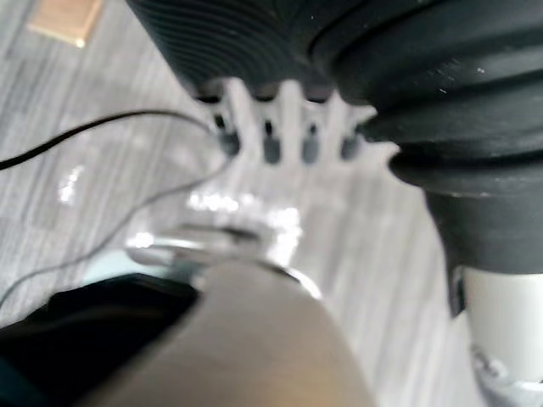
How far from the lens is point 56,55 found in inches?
23.16

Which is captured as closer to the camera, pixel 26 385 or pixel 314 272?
pixel 26 385

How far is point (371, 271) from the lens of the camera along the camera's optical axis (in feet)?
2.155

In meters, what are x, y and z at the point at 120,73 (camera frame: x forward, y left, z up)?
(0.587, 0.363, 0.315)

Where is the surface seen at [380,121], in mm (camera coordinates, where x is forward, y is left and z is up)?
(65, -26, 23)

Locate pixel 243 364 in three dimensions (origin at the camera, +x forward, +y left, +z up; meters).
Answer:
(0.120, 0.017, -0.071)

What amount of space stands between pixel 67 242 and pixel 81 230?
0.039 meters

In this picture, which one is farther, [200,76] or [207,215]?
[207,215]

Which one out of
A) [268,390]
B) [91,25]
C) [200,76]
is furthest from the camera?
[91,25]

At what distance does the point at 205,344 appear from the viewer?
0.421 ft

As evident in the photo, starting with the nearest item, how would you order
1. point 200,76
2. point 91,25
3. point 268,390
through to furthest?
point 200,76, point 268,390, point 91,25

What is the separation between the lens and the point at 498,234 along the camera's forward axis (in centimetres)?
8.2

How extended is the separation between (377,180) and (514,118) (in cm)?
63.2

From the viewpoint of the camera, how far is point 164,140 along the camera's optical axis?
1.962 ft

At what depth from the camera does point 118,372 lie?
0.115 m

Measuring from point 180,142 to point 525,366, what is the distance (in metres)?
0.638

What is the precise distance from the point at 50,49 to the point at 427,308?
1115 mm

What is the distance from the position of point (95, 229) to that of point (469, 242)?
2.335 feet

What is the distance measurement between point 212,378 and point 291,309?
0.078 meters

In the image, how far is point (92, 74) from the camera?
0.587 m

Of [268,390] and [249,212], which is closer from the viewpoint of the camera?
[268,390]

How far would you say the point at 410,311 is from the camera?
672mm

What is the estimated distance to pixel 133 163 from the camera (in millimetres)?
596
